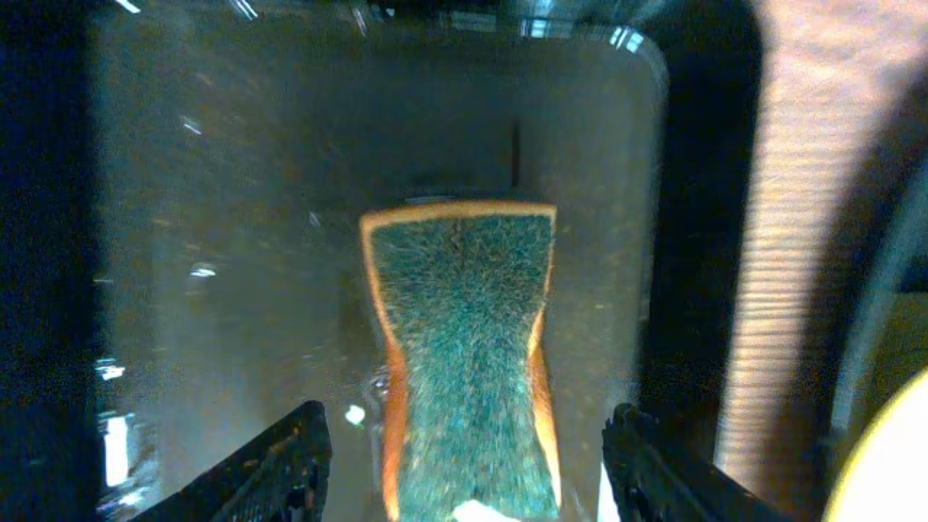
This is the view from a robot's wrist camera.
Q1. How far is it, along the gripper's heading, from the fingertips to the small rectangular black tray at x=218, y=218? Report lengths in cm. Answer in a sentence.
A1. Counting only the direction the gripper points, the small rectangular black tray at x=218, y=218 is ahead of the jaw tips by 6.3 centimeters.

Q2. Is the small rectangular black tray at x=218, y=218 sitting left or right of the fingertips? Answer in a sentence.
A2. The small rectangular black tray at x=218, y=218 is positioned to the gripper's left.

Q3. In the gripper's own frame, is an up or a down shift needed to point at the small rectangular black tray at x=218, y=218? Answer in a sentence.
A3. In the gripper frame, the vertical direction toward the small rectangular black tray at x=218, y=218 is up.

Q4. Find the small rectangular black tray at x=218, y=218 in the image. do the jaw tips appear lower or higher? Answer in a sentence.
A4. The jaw tips are lower in the image.

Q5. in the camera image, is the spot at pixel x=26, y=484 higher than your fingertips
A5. No.

